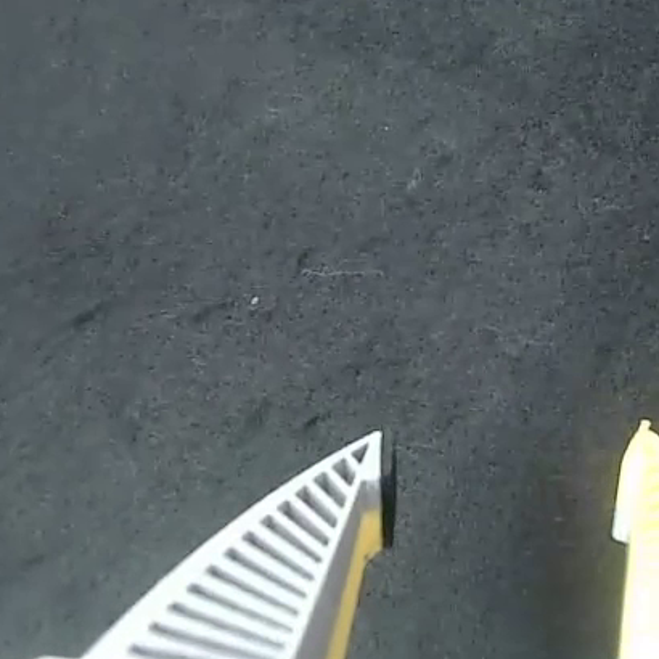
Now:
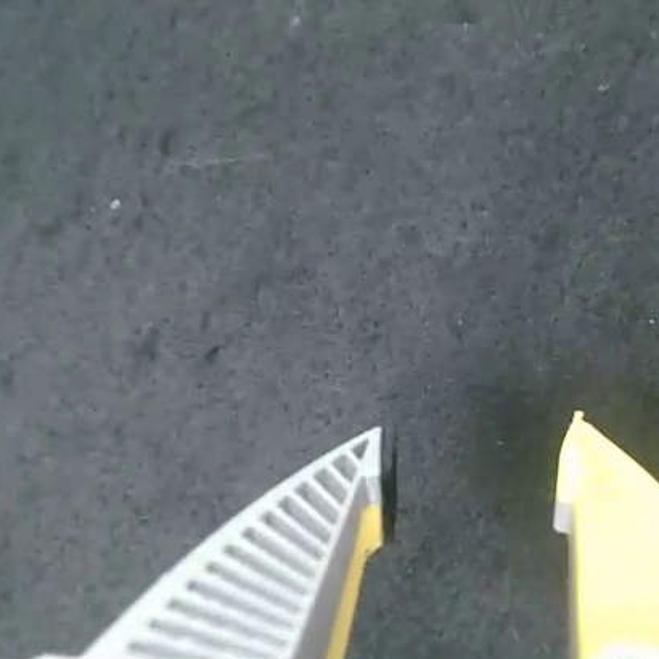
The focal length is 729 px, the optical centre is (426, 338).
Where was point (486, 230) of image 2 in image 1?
[551, 337]
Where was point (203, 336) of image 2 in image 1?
[306, 408]
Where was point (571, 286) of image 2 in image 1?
[623, 385]
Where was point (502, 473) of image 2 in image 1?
[562, 549]
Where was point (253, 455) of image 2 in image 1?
hidden
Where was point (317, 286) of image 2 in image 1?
[408, 373]
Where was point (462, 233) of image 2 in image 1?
[531, 338]
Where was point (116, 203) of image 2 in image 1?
[255, 300]
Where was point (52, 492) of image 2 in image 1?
[148, 539]
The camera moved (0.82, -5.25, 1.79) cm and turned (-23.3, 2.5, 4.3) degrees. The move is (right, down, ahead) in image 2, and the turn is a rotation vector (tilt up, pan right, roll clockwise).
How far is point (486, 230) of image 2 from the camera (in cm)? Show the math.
In image 1: (551, 337)
Lens distortion: small
With the camera's turn undone = (551, 337) rotated by (23.3, -2.5, -4.3) degrees = (516, 15)
Shift in y = 15 − 230 = -215 px
Pixels from centre = 15 − 338 = -323 px
Depth = (focal length × move down − pixels from centre × move ahead) ÷ shift = (729 × (-5.25) − (-323) × 1.79) ÷ (-215) = (-3827.25 − (-578.17)) ÷ (-215) = -3249.08 ÷ (-215) = 15.1 cm
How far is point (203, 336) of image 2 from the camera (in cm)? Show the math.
In image 1: (306, 408)
Lens distortion: small
With the camera's turn undone = (306, 408) rotated by (23.3, -2.5, -4.3) degrees = (261, 114)
Shift in y = 114 − 336 = -222 px
Pixels from centre = 114 − 338 = -224 px
Depth = (focal length × move down − pixels from centre × move ahead) ÷ shift = (729 × (-5.25) − (-224) × 1.79) ÷ (-222) = (-3827.25 − (-400.96)) ÷ (-222) = -3426.29 ÷ (-222) = 15.4 cm
